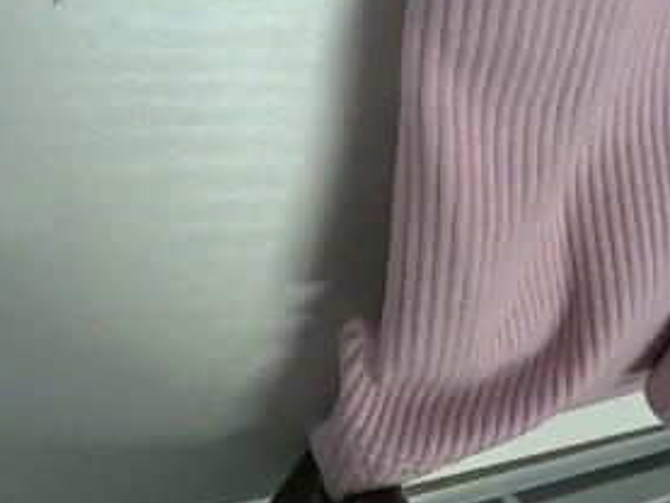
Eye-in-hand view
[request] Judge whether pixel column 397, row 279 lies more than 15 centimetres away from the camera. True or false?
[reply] False
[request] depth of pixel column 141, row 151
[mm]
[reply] 93 millimetres
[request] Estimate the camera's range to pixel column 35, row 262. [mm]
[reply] 96 millimetres
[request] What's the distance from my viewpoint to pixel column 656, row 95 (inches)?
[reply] 4.5 inches
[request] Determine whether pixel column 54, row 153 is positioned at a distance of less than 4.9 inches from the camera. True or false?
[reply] True
